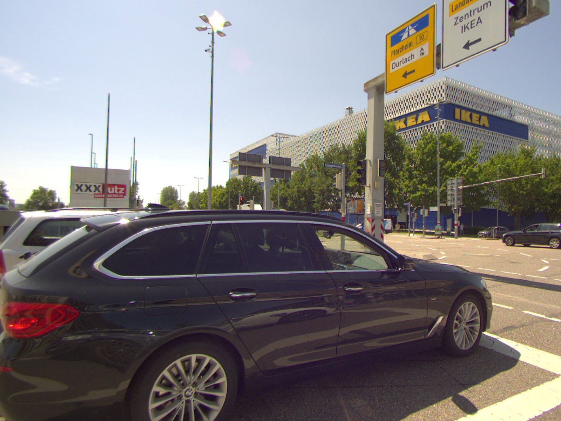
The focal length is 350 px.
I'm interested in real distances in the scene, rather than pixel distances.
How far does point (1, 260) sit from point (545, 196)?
59.4 m

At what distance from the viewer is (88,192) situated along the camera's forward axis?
109ft

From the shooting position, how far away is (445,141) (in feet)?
172

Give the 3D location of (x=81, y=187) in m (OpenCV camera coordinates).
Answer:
(-18.69, -2.04, 33.11)

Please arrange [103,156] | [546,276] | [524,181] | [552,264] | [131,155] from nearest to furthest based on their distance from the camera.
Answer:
1. [546,276]
2. [552,264]
3. [103,156]
4. [131,155]
5. [524,181]

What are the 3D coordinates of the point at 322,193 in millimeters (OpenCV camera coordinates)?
(8732, -3394, 71354)

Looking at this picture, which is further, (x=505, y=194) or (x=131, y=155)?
(x=505, y=194)

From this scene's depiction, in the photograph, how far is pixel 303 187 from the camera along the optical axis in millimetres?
79603

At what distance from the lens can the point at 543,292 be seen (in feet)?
21.6

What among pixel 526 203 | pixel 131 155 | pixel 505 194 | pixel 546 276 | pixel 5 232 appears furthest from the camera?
pixel 526 203

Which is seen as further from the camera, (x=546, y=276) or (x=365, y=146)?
(x=365, y=146)

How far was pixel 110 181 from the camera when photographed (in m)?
34.0

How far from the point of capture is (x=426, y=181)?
5125 centimetres

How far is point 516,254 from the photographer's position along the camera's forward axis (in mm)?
13426

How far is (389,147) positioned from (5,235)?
6239cm

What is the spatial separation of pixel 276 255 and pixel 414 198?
50916 mm

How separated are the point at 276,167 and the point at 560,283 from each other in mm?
23303

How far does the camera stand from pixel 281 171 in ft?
96.9

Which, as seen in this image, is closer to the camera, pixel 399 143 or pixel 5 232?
pixel 5 232

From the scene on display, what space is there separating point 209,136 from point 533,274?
1971 cm

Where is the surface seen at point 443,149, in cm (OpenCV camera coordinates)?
(2441, -883, 5121)

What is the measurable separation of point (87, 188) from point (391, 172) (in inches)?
1796

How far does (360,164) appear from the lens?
11.2 meters
